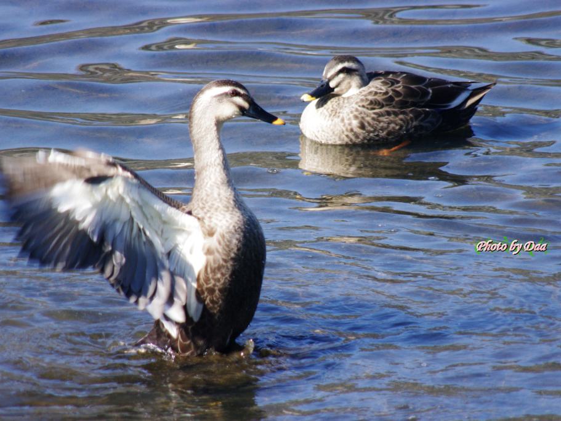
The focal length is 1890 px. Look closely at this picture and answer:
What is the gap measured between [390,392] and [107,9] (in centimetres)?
1777

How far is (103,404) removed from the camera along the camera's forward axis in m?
9.88

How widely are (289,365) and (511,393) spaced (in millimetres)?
1641

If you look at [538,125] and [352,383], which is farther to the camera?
[538,125]

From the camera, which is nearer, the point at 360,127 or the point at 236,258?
the point at 236,258

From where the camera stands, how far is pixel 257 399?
392 inches

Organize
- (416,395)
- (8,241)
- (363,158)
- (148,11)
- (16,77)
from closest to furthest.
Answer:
(416,395)
(8,241)
(363,158)
(16,77)
(148,11)

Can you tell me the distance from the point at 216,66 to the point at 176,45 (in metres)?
1.46

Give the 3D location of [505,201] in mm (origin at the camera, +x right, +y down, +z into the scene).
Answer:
(1788, -69, 15034)

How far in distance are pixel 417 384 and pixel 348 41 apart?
49.7ft

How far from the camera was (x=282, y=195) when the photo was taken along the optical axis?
1594 cm

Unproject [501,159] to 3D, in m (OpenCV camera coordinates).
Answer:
(1.99, -0.46, 17.04)

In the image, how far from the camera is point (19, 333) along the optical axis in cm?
1154

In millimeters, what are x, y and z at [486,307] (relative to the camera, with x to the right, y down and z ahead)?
(1249, 587, 11473)

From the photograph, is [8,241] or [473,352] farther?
[8,241]

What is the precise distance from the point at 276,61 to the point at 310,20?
8.75 ft

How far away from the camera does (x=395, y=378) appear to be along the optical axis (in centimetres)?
998

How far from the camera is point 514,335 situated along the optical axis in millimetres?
10770

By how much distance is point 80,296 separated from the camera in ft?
41.2

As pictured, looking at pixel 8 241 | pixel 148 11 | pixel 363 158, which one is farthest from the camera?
pixel 148 11

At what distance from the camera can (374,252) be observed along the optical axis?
43.8 feet

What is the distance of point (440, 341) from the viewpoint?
35.4 feet

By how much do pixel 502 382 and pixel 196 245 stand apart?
189 centimetres
